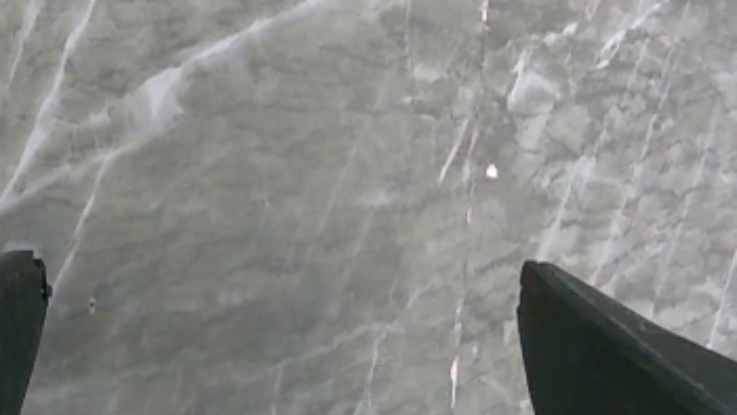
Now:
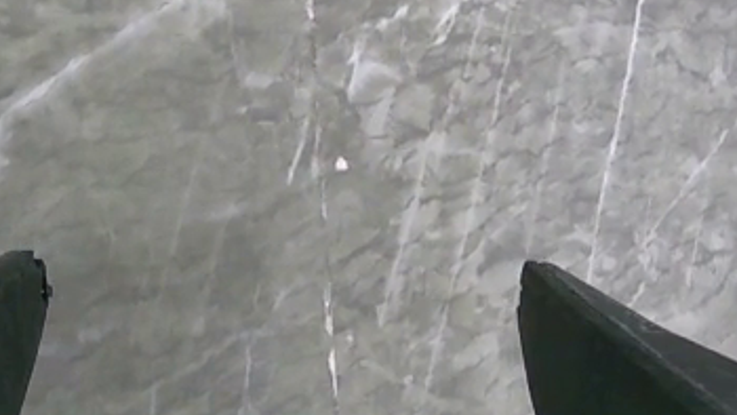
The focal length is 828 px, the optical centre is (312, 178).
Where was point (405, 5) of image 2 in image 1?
[574, 23]
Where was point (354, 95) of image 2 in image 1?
[514, 105]
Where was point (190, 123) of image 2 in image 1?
[356, 104]
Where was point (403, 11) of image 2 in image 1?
[571, 29]
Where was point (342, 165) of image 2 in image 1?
[492, 173]
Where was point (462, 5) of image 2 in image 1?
[628, 33]
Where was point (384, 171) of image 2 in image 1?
[531, 187]
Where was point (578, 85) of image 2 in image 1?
[729, 134]
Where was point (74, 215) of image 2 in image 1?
[234, 176]
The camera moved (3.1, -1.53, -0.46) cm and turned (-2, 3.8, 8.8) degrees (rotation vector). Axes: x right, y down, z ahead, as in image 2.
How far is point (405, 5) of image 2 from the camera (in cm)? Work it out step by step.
Match in image 1: (574, 23)
Lens distortion: small
With the camera's turn undone = (574, 23) rotated by (2, -3.8, -8.8) degrees = (488, -38)
Parallax in x = 488 - 405 = 83 px
Pixels from centre = 488 - 312 = 176 px
Depth = (focal length * move right - pixels from centre * move ahead) / parallax = (828 * 3.1 - 176 * (-0.46)) / 83 = (2566.8 - (-80.96)) / 83 = 2647.76 / 83 = 31.9 cm
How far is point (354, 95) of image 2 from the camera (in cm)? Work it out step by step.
Match in image 1: (514, 105)
Lens distortion: small
With the camera's turn undone = (514, 105) rotated by (2, -3.8, -8.8) degrees = (442, 51)
Parallax in x = 442 - 354 = 88 px
Pixels from centre = 442 - 312 = 130 px
Depth = (focal length * move right - pixels from centre * move ahead) / parallax = (828 * 3.1 - 130 * (-0.46)) / 88 = (2566.8 - (-59.8)) / 88 = 2626.6 / 88 = 29.8 cm
